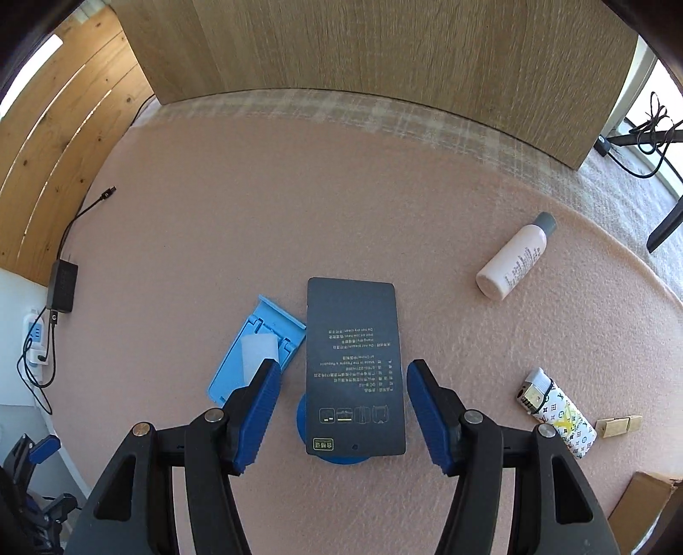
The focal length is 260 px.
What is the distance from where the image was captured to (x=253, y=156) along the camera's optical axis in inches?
7.31

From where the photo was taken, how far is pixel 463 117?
16.3 cm

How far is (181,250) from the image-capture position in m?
0.18

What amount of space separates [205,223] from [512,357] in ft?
0.76

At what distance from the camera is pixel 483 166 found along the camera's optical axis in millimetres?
151

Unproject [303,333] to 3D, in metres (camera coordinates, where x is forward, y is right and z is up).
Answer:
(0.147, -0.022, -0.021)

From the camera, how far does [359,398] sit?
12.2 cm

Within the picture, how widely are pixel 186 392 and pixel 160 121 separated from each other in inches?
14.22

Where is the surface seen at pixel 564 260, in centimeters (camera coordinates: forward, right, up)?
(12.9, 14.8, 2.4)

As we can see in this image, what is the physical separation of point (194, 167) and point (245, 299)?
152mm

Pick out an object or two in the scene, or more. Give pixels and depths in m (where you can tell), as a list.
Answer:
- dark card (355, 367): 0.129 m
- lighter (557, 416)
- small white block (258, 348): 0.136 m
- cardboard box (640, 504)
- pink worktop (299, 214): 0.165 m
- small wooden clip (619, 426)

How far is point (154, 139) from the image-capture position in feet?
0.77

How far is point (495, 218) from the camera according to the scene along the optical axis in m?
0.14

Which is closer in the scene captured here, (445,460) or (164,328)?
(445,460)

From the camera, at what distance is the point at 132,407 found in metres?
0.16

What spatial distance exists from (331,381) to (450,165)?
158 millimetres

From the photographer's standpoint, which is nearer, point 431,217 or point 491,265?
point 491,265

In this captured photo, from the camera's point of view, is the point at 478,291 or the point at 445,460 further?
the point at 478,291
